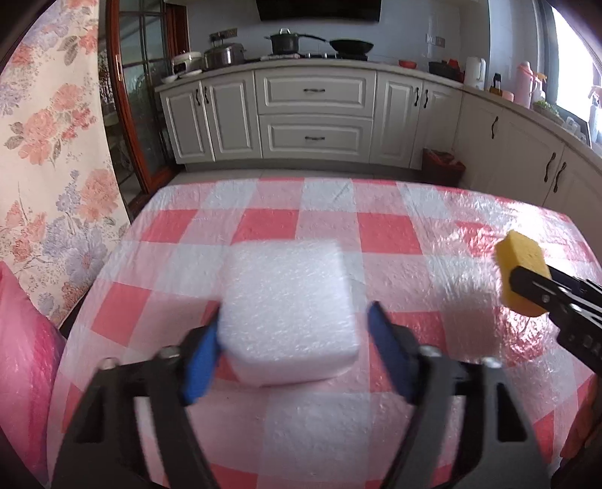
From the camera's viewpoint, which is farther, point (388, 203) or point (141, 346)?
point (388, 203)

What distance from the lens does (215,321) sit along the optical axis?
3.86 inches

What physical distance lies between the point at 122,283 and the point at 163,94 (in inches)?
69.08

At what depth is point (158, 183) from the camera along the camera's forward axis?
1.58m

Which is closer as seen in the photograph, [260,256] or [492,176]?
[260,256]

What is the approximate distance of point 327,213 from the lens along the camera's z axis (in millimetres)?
227

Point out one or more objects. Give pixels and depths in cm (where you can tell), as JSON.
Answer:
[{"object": "white foam block", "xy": [288, 312], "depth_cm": 9.9}, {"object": "pink plastic bag", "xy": [23, 377]}]

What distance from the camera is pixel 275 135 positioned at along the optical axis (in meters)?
1.41

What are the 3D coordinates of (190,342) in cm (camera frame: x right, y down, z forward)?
(-4.4, 3.8, 8.0)

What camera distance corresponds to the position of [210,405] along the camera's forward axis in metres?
0.11

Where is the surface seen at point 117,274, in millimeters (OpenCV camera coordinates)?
(-183, 26, 179)

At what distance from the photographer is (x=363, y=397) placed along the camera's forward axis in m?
0.11

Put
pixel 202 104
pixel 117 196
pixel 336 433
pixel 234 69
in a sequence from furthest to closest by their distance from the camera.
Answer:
pixel 202 104
pixel 234 69
pixel 117 196
pixel 336 433

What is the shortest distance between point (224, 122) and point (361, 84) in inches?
36.48

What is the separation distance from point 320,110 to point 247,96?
475 millimetres

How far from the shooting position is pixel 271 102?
1.25 metres

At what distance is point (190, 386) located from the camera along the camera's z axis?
0.204 feet

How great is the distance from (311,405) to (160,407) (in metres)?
0.09
